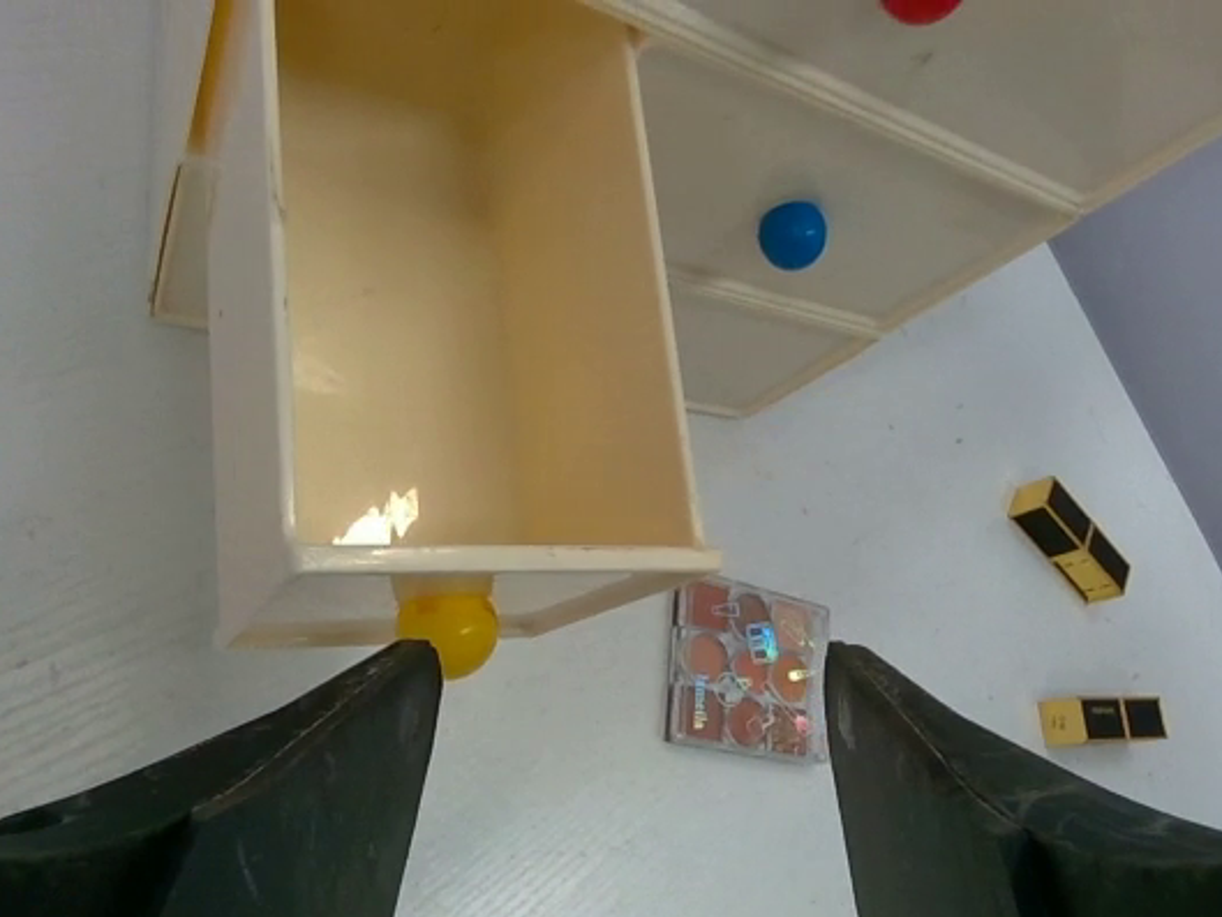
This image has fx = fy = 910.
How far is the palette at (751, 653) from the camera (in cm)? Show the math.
Physical size: about 6.4 cm
Edge pixels: (746, 751), (755, 587)
Size in the image = sqrt((755 - 746)^2 + (751 - 587)^2) = 164 px
Depth = focal length * physical size / size in the image = 910 * 6.4 / 164 = 35.5 cm
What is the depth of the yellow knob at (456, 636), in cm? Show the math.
Physical size: about 1.8 cm
Edge pixels: (398, 636), (497, 636)
Size in the image = 497 - 398 = 99 px
Depth = focal length * physical size / size in the image = 910 * 1.8 / 99 = 16.5 cm
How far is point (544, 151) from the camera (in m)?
0.212
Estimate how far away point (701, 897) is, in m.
0.322
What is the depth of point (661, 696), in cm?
33.4
